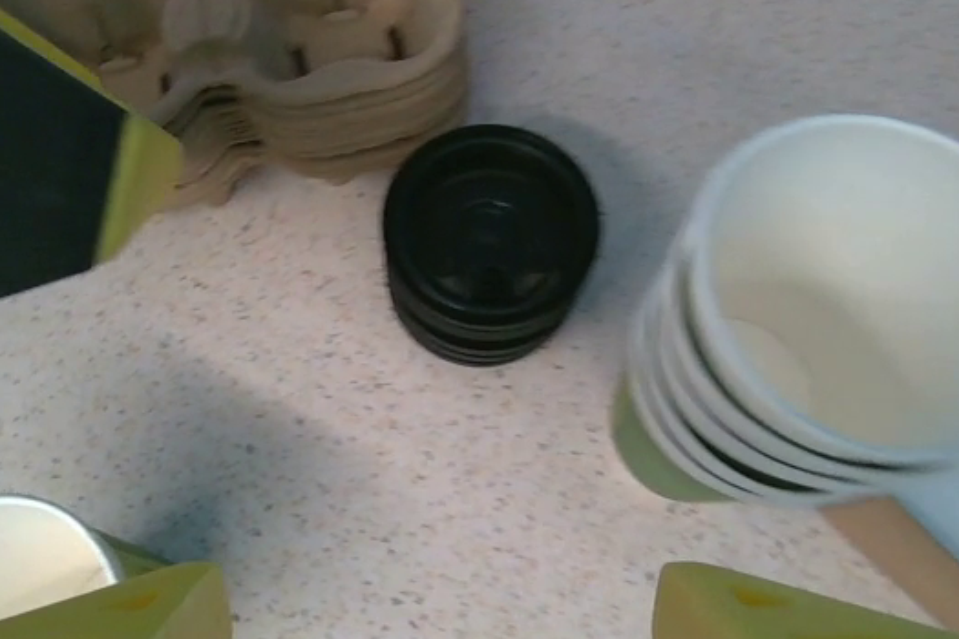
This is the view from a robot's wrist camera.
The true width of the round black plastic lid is 8.7 centimetres.
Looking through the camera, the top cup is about 19.3 centimetres away.
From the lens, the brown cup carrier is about 33.4 centimetres away.
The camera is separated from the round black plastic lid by 31.7 centimetres.
